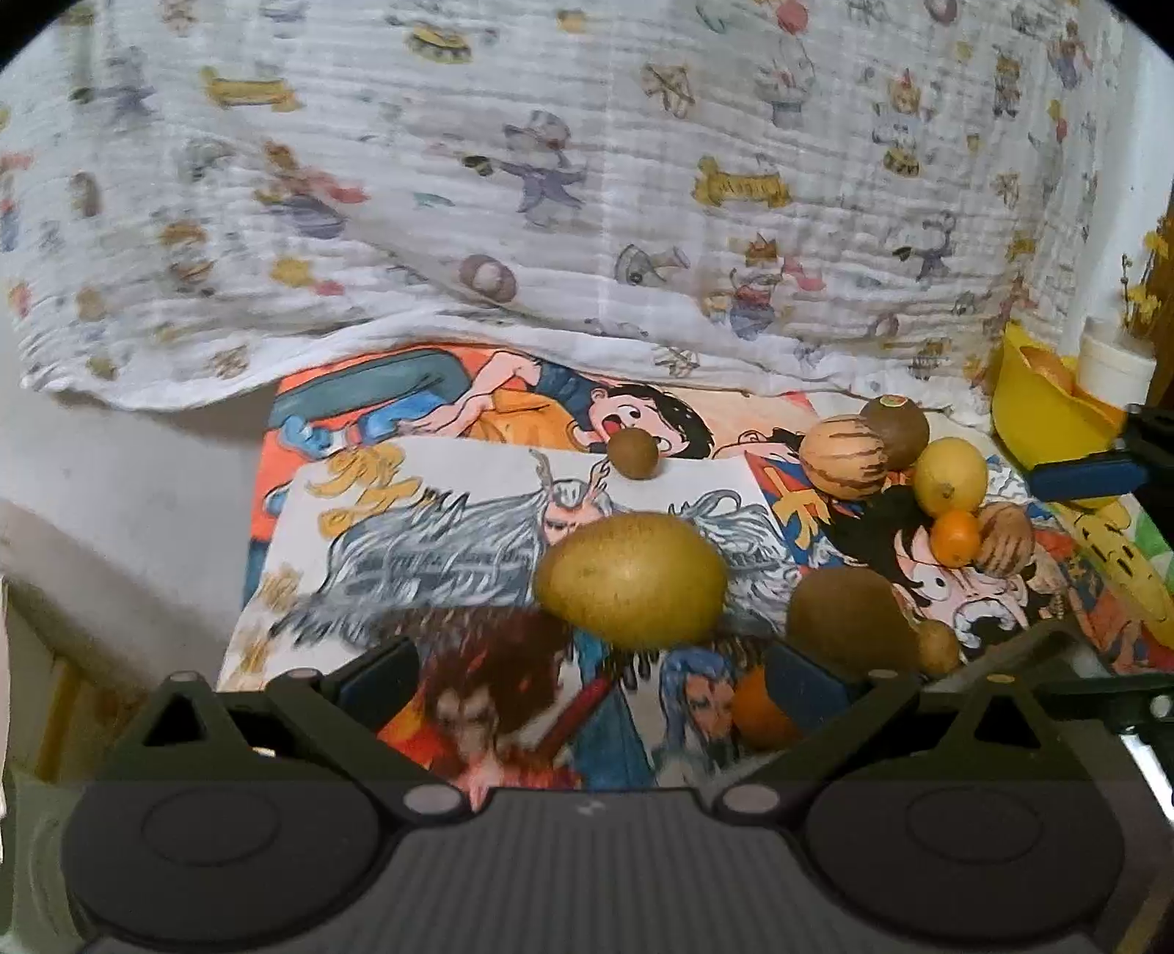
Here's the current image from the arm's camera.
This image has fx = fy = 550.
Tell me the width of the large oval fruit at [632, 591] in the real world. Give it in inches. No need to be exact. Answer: 2 in
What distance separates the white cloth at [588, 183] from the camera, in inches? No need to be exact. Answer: 11 in
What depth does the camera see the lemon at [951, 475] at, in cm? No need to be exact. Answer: 28 cm
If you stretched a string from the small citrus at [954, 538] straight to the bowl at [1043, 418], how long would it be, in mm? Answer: 207 mm
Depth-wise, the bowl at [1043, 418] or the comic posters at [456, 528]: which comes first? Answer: The comic posters
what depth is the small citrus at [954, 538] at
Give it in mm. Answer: 268 mm
